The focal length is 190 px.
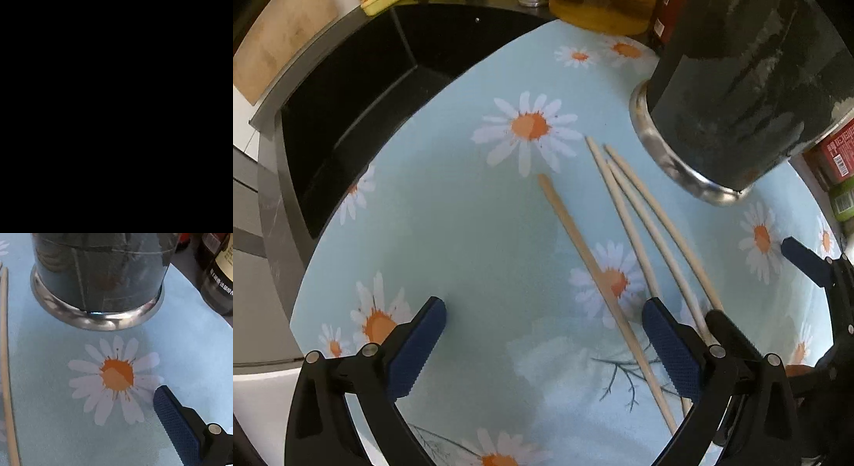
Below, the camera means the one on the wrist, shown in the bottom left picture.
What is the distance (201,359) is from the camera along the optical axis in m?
0.14

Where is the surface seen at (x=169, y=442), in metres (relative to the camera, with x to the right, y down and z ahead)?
(0.037, 0.060, 0.113)

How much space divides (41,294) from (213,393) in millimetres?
153

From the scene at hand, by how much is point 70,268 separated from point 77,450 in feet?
0.34

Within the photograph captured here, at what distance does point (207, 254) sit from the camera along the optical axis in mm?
183

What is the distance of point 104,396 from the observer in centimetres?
11.9

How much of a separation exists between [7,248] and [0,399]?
0.523 ft

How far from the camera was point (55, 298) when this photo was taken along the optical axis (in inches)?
5.15

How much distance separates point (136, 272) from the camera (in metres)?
0.10

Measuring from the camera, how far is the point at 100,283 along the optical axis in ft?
0.35

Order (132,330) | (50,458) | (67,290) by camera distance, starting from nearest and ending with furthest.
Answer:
(50,458) < (67,290) < (132,330)

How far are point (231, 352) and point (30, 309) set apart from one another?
0.573 feet

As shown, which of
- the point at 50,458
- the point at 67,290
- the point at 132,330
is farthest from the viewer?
the point at 132,330

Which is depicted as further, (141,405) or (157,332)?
(157,332)

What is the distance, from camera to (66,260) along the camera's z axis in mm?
95

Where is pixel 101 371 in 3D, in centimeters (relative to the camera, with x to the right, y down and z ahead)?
(-1.0, 1.4, 12.5)

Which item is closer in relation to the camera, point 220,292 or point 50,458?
point 50,458

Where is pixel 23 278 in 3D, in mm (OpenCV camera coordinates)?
(-80, -63, 148)

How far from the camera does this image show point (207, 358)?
0.14m

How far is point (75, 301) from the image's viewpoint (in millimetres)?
125

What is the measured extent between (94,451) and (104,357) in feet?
0.20

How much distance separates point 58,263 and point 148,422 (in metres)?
0.11

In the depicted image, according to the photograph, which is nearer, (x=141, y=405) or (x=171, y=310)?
(x=141, y=405)
